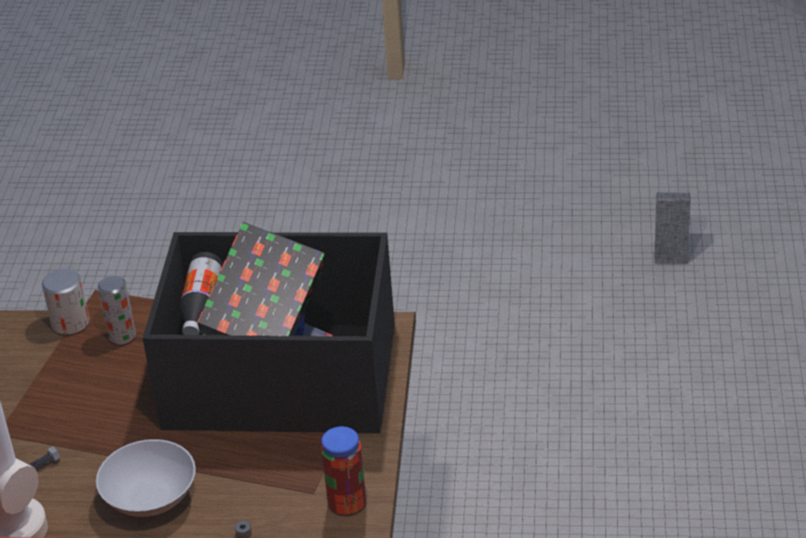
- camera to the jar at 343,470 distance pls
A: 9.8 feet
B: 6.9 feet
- A
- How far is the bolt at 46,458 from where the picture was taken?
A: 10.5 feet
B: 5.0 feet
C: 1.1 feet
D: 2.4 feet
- A
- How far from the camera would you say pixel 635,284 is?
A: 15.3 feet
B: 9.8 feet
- A
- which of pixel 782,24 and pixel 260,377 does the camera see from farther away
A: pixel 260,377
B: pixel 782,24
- B
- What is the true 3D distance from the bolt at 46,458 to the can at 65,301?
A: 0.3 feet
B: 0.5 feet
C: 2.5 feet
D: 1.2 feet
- D
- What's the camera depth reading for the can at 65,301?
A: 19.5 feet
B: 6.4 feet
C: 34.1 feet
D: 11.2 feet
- D
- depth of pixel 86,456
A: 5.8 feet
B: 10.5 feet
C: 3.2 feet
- B
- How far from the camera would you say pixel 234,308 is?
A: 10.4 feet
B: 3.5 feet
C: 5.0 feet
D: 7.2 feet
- A
